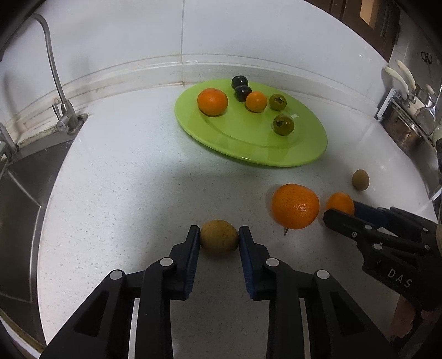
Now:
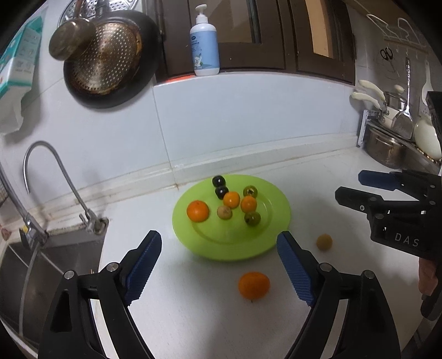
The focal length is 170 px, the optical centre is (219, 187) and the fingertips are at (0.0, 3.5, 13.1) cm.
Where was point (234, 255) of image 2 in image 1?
[256, 157]
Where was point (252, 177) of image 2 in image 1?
[279, 91]
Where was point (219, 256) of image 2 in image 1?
[237, 153]
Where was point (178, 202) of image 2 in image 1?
[184, 92]
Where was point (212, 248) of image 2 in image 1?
[228, 144]
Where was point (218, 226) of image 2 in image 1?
[238, 124]
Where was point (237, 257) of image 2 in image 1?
[259, 160]
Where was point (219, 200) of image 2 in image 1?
[238, 102]
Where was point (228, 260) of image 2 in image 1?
[247, 160]
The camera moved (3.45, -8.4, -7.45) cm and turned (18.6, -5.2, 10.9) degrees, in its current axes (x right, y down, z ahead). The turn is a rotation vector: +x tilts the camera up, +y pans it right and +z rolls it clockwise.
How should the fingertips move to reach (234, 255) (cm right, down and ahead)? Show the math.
In image 1: (256, 157)
Lens distortion: too large to triangulate
Estimated depth ≈ 23.1 cm
Right of the camera ≈ 2.3 cm
Down from the camera ≈ 9.8 cm
Offset = (right, down, depth) - fingertips = (2.3, 9.8, 23.1) - (0.0, 3.5, 13.1) = (2.3, 6.3, 10.0) cm
Between the fingers? no
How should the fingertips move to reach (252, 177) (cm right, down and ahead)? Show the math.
In image 1: (279, 91)
Lens distortion: too large to triangulate
Estimated depth ≈ 37.4 cm
Right of the camera ≈ 7.4 cm
Down from the camera ≈ -2.1 cm
Offset = (right, down, depth) - fingertips = (7.4, -2.1, 37.4) - (0.0, 3.5, 13.1) = (7.4, -5.6, 24.3) cm
Between the fingers? no
